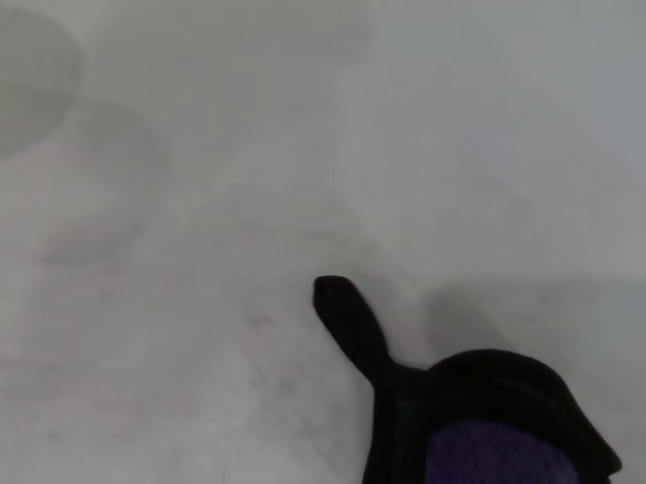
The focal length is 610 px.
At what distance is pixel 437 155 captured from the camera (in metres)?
0.237

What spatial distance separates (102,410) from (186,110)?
11.1 cm

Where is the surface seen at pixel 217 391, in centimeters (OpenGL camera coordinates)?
(-3.7, -4.9, -20.1)

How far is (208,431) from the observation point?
197 mm

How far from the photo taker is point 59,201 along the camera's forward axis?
215 mm

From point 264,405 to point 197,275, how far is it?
5.0 centimetres

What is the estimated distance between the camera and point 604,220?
9.36 inches

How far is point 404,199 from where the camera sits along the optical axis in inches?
9.06

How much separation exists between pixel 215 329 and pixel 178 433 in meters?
0.035

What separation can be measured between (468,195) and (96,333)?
0.142m

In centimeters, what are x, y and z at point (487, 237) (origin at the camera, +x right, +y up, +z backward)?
(5.9, 0.2, -23.0)

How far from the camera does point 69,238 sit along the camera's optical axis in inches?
8.32

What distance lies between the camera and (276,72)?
24.0 centimetres

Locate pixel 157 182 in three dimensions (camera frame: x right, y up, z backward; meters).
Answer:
(-0.062, 0.022, -0.221)

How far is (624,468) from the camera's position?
8.27 inches

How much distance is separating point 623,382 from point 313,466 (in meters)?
0.114

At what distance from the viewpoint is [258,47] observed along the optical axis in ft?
0.796

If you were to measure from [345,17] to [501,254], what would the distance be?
11.5 cm
